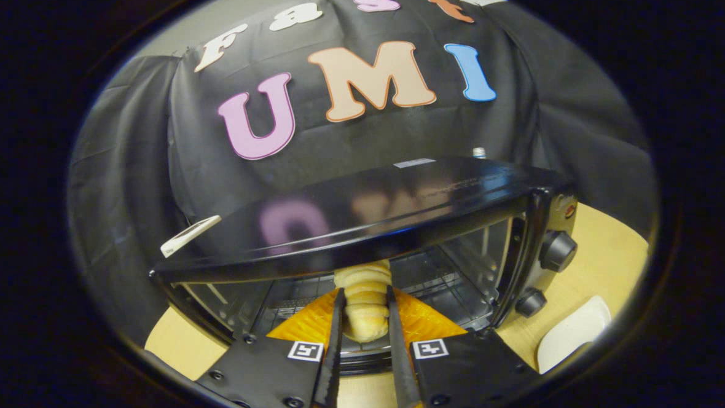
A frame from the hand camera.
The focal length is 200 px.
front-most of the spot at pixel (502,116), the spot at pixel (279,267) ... the spot at pixel (279,267)
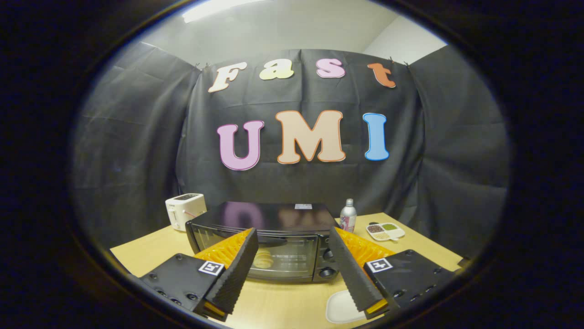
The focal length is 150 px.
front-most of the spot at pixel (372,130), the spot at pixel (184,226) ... the spot at pixel (184,226)
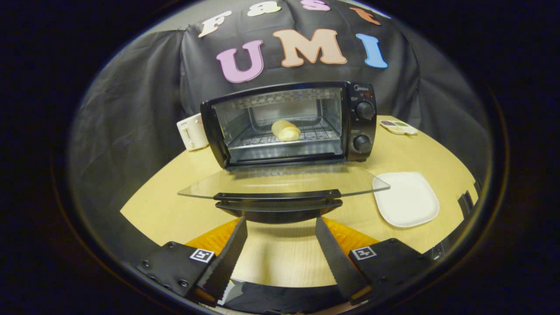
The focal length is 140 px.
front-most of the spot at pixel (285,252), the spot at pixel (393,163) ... the spot at pixel (285,252)
